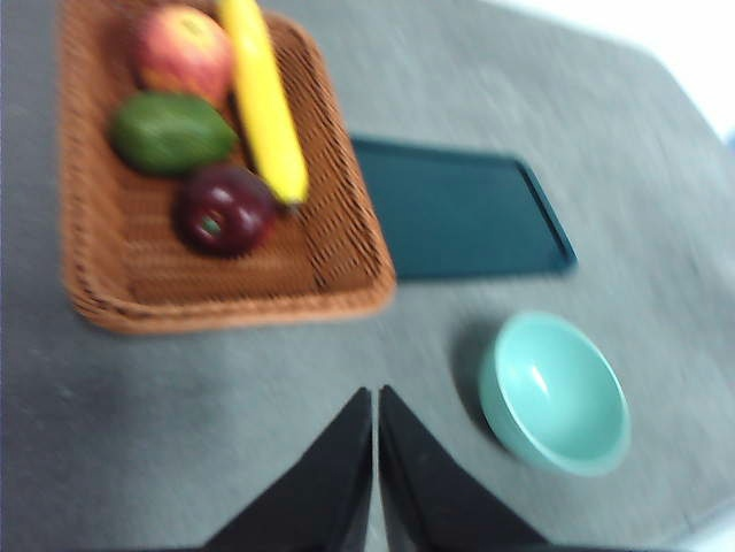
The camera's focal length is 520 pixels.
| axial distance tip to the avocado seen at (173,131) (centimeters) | 25.1 |
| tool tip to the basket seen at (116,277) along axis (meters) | 0.186 |
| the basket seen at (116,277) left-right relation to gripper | left |
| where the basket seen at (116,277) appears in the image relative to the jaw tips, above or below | above |
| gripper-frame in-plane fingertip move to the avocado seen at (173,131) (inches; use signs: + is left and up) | 5.3, 1.6 |
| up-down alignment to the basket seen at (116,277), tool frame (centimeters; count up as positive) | -3.8 |
